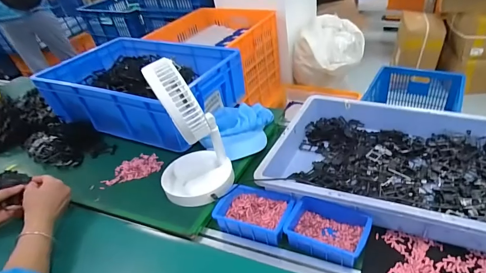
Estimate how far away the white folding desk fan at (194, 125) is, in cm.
65.6
